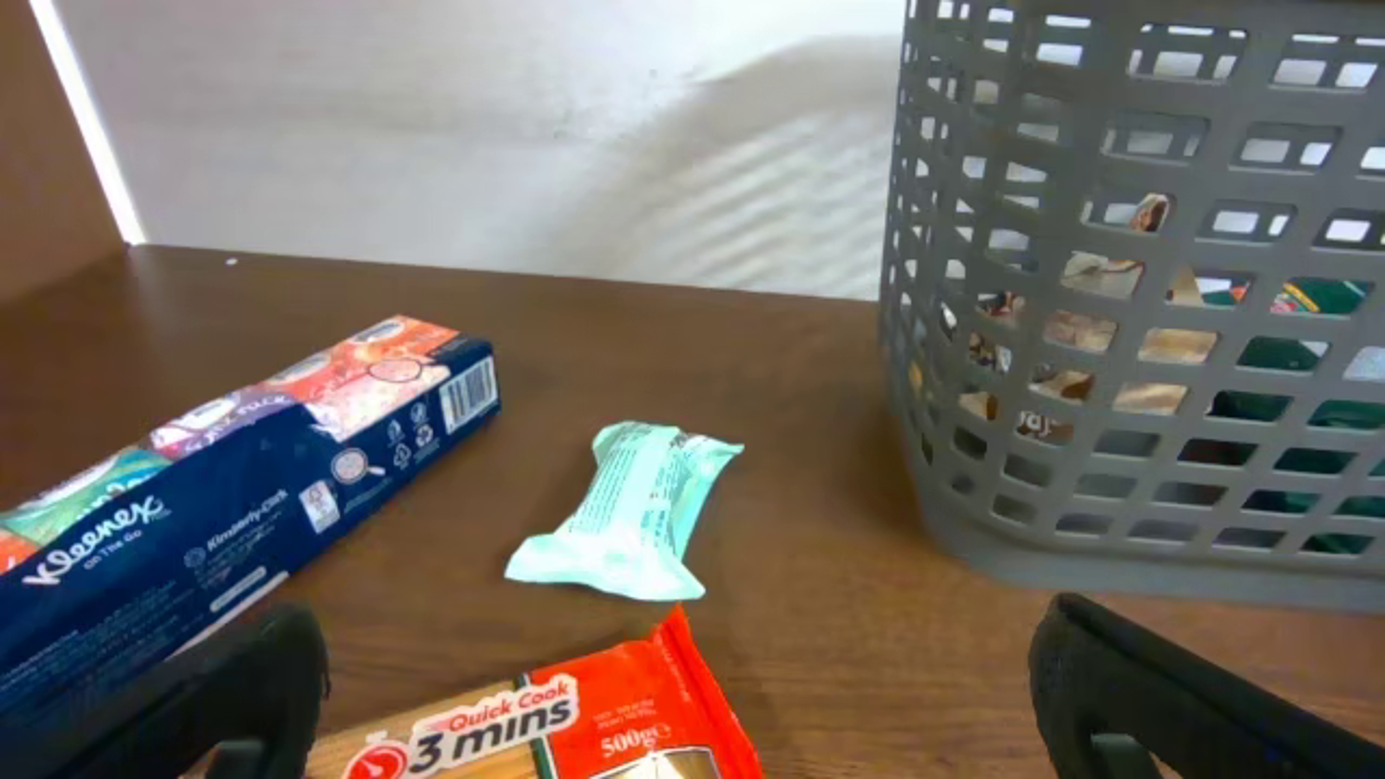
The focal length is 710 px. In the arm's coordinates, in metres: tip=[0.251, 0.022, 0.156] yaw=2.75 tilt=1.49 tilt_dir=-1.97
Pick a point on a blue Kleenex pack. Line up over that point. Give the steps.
Blue Kleenex pack: pixel (217, 509)
Where the gripper would land: below the image
Gap right in the image ≈ -0.184 m
Gap up in the image ≈ 0.151 m
Image right, in the arm's axes = (cos(yaw), sin(yaw)) = (cos(2.75), sin(2.75)) = (-0.924, 0.382)
Image up, in the arm's axes = (-sin(yaw), cos(yaw)) = (-0.382, -0.924)
Move = gap right * image right + gap up * image up = -0.184 * (-0.924, 0.382) + 0.151 * (-0.382, -0.924) = (0.112, -0.210) m
Goal = tip + move = (0.251, 0.022) + (0.112, -0.210) = (0.363, -0.188) m
Distance to move = sqrt(0.112^2 + (-0.210)^2) = 0.238 m
Lined up already (within 0.02 m)? 0.238 >= 0.02, so no
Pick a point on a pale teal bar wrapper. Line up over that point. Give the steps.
Pale teal bar wrapper: pixel (628, 509)
Where the gripper would land: below the image
Gap right in the image ≈ -0.020 m
Gap up in the image ≈ 0.176 m
Image right, in the arm's axes = (cos(yaw), sin(yaw)) = (cos(2.75), sin(2.75)) = (-0.924, 0.382)
Image up, in the arm's axes = (-sin(yaw), cos(yaw)) = (-0.382, -0.924)
Move = gap right * image right + gap up * image up = -0.020 * (-0.924, 0.382) + 0.176 * (-0.382, -0.924) = (-0.049, -0.170) m
Goal = tip + move = (0.251, 0.022) + (-0.049, -0.170) = (0.202, -0.148) m
Distance to move = sqrt((-0.049)^2 + (-0.170)^2) = 0.177 m
Lined up already (within 0.02 m)? 0.177 >= 0.02, so no
